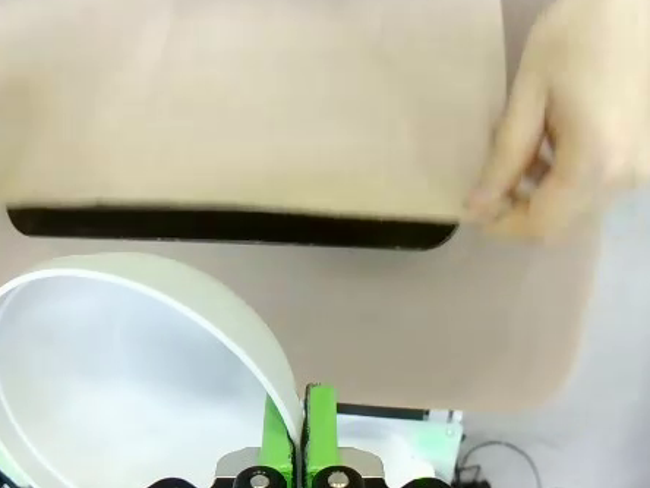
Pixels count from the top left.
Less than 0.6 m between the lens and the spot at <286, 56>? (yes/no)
Yes.
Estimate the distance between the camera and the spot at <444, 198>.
0.380 m.
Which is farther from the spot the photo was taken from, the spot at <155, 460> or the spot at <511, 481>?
The spot at <511, 481>.
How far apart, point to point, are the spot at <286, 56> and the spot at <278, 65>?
0.008 m.
